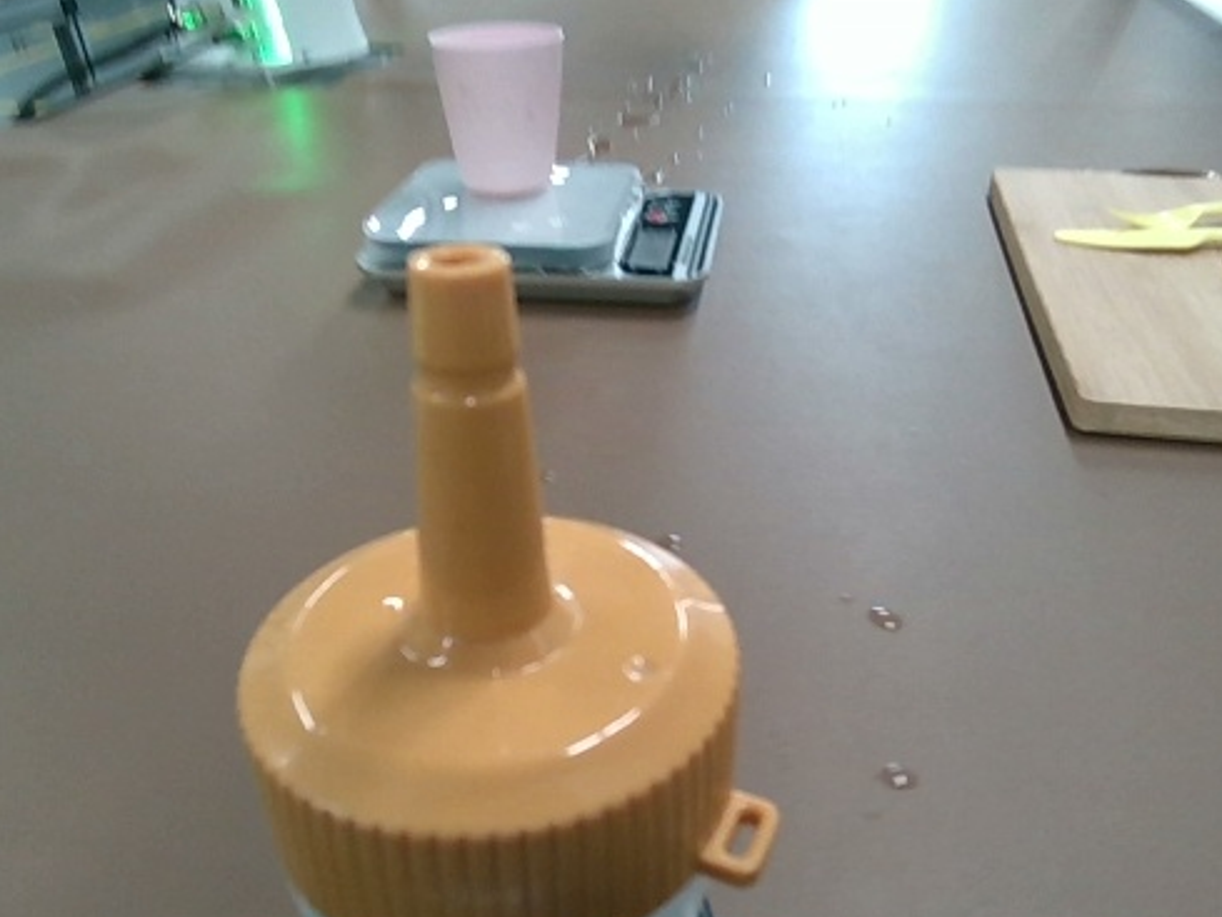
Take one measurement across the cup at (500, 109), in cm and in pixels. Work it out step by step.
Actual span: about 6.6 cm
Edge pixels: (443, 109), (558, 109)
Apparent span = 558 - 443 = 115 px
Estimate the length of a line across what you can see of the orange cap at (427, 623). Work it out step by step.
Actual span: about 4.6 cm
Edge pixels: (242, 680), (662, 551)
Apparent span = sqrt((662 - 242)^2 + (680 - 551)^2) = 439 px
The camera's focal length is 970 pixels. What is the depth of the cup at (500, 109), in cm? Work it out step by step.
Distance from the camera = focal length * actual span / apparent span = 970 * 6.6 / 115 = 55.7 cm
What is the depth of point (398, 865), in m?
0.08
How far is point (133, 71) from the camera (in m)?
1.01
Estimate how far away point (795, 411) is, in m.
0.45
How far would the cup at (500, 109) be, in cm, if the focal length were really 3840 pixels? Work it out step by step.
Distance from the camera = focal length * actual span / apparent span = 3840 * 6.6 / 115 = 220.4 cm
